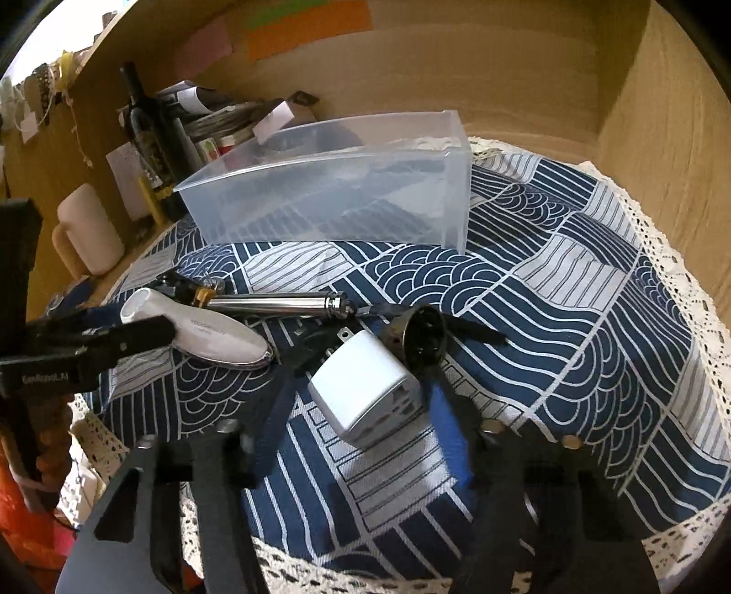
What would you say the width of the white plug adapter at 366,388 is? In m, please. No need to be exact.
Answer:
0.04 m.
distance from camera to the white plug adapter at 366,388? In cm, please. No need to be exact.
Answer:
10 cm.
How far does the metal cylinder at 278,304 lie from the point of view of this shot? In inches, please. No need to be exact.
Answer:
6 in.
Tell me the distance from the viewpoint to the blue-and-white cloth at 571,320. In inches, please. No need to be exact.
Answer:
5 in.
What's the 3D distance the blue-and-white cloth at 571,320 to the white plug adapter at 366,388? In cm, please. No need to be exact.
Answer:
12 cm.
